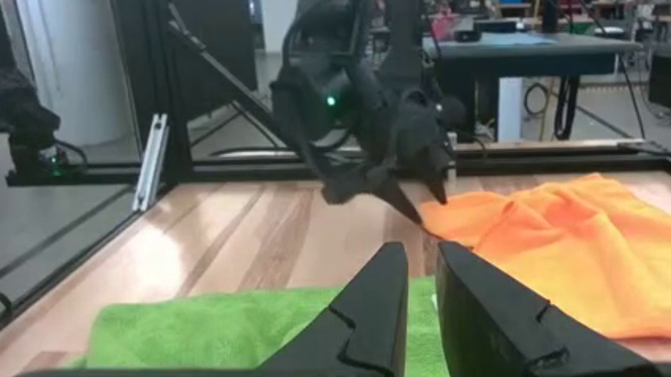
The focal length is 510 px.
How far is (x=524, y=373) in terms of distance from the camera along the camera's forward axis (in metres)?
0.06

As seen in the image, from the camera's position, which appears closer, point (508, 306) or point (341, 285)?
point (508, 306)

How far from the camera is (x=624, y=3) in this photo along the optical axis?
413.0 centimetres

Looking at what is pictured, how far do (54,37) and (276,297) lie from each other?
12.700ft

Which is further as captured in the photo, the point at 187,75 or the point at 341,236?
the point at 187,75

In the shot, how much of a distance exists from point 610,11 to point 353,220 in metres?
4.61

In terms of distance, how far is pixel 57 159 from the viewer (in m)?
0.84

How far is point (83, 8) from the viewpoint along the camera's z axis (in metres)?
3.79

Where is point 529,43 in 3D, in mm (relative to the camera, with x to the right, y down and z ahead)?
(425, -317, 1087)

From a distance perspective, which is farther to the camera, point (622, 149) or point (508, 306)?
point (622, 149)

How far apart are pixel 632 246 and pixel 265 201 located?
1.467ft

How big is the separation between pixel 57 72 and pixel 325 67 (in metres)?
3.79

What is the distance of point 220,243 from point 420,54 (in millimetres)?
353

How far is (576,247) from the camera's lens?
497mm

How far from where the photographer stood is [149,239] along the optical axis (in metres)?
0.61

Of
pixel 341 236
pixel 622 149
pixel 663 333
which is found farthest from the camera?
pixel 622 149

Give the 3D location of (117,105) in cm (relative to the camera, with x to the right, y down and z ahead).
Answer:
(-170.4, -65.7, 412.6)

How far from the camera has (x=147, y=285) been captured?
0.51 metres

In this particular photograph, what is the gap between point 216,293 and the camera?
1.580 feet

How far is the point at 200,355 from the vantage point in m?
0.38

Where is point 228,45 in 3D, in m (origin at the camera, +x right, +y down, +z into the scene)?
(-0.605, -0.819, 2.947)

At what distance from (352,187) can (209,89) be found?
15.35 inches

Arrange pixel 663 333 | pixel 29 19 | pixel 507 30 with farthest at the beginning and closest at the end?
pixel 29 19
pixel 507 30
pixel 663 333
